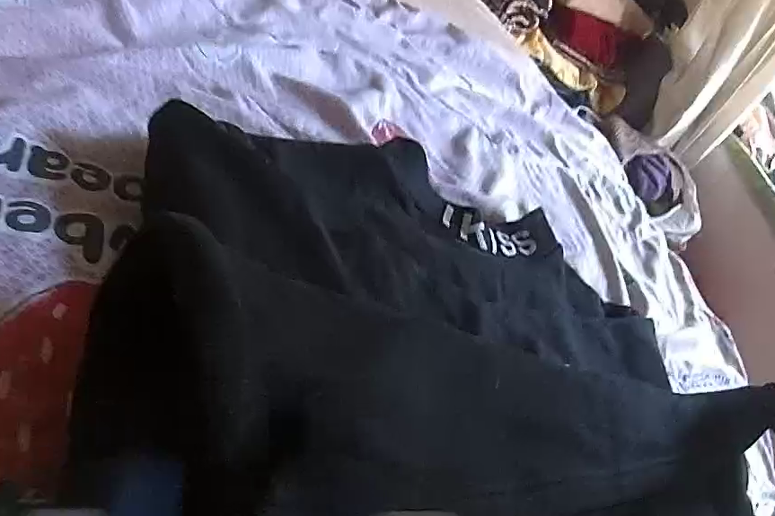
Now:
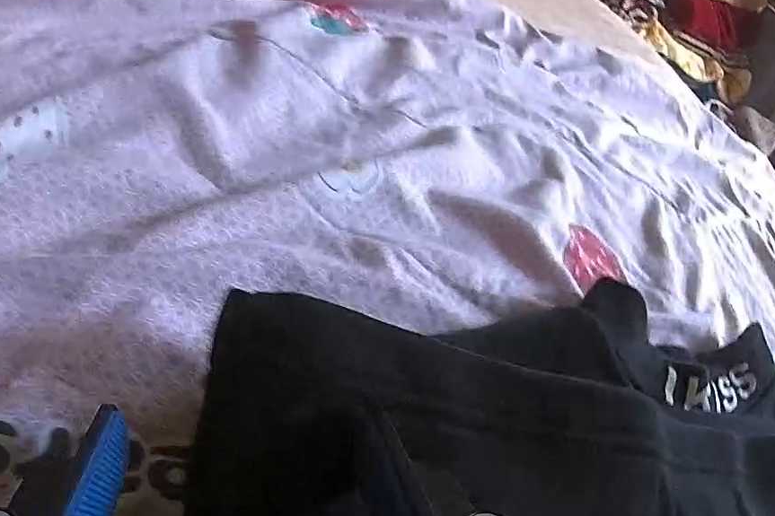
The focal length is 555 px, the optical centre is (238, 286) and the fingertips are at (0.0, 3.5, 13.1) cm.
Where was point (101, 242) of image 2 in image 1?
[50, 55]
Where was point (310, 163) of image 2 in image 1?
[191, 41]
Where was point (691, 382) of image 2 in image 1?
[465, 217]
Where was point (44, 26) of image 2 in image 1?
out of view
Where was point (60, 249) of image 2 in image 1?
[24, 56]
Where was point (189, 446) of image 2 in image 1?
[99, 167]
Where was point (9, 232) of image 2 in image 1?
out of view
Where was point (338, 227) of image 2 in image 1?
[204, 78]
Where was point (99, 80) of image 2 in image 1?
out of view
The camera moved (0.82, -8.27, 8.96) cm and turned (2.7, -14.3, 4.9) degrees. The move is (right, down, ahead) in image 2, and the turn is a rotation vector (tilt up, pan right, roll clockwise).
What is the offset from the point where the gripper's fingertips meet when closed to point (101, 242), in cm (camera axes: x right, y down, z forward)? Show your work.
Same point in image 1: (50, 55)
Lens distortion: too large to triangulate
Estimated depth ≈ 18.4 cm
Right of the camera ≈ -4.7 cm
Down from the camera ≈ -1.5 cm
Offset = (right, down, depth) - fingertips = (-4.7, -1.5, 18.4) - (0.0, 3.5, 13.1) = (-4.7, -5.0, 5.3) cm
Is that point where the fingertips would close? no
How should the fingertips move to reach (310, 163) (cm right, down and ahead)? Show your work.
Same point in image 1: (191, 41)
Lens distortion: too large to triangulate
Estimated depth ≈ 23.4 cm
Right of the camera = (x - centre x) × depth / focal length = (310 - 238) × 23.4 / 555 = 3.0 cm
Down from the camera = (y - centre y) × depth / focal length = (163 - 286) × 23.4 / 555 = -5.2 cm
Offset = (right, down, depth) - fingertips = (3.0, -5.2, 23.4) - (0.0, 3.5, 13.1) = (3.0, -8.7, 10.3) cm
Is that point where the fingertips would close? no
